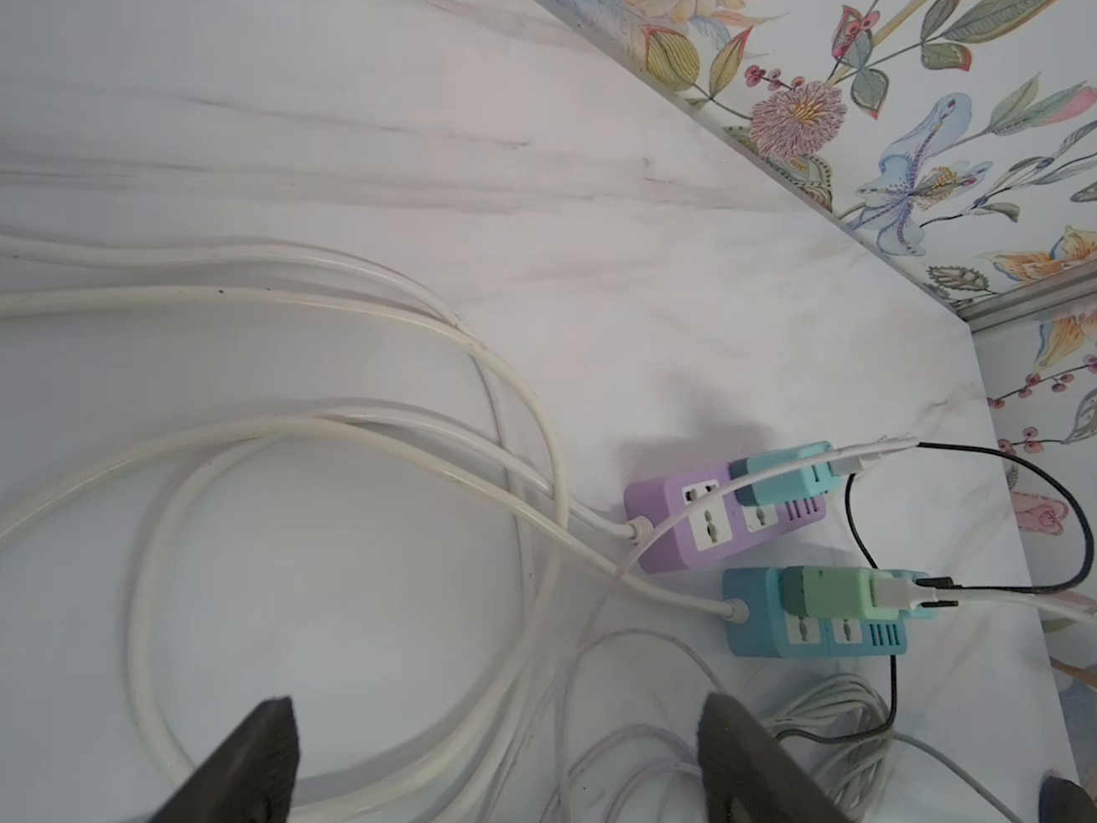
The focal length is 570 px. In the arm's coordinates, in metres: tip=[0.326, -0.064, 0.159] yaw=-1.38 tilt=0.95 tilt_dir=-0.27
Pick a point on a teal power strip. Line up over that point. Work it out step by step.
Teal power strip: pixel (767, 621)
Going straight down, the gripper lands at: (293, 677)
Gap right in the picture ≈ 0.259 m
Gap up in the picture ≈ 0.020 m
Picture right, in the arm's axes = (cos(yaw), sin(yaw)) = (cos(-1.38), sin(-1.38)) = (0.190, -0.982)
Picture up, in the arm's axes = (-sin(yaw), cos(yaw)) = (0.982, 0.190)
Move = gap right × picture right + gap up × picture up = 0.259 × (0.190, -0.982) + 0.020 × (0.982, 0.190) = (0.069, -0.251) m
Goal = tip + move = (0.326, -0.064) + (0.069, -0.251) = (0.395, -0.315) m
Length of the move = √(0.069² + (-0.251)²) = 0.260 m
Lined up to begin with (within 0.02 m)? 0.260 ≥ 0.02, so no
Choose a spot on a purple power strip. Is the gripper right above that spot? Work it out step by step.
Purple power strip: pixel (673, 498)
Going straight down, the gripper lands at: (293, 677)
Gap right in the picture ≈ 0.183 m
Gap up in the picture ≈ 0.079 m
Picture right, in the arm's axes = (cos(yaw), sin(yaw)) = (cos(-1.38), sin(-1.38)) = (0.190, -0.982)
Picture up, in the arm's axes = (-sin(yaw), cos(yaw)) = (0.982, 0.190)
Move = gap right × picture right + gap up × picture up = 0.183 × (0.190, -0.982) + 0.079 × (0.982, 0.190) = (0.112, -0.165) m
Goal = tip + move = (0.326, -0.064) + (0.112, -0.165) = (0.438, -0.229) m
Length of the move = √(0.112² + (-0.165)²) = 0.199 m
Lined up (within 0.02 m)? 0.199 ≥ 0.02, so no
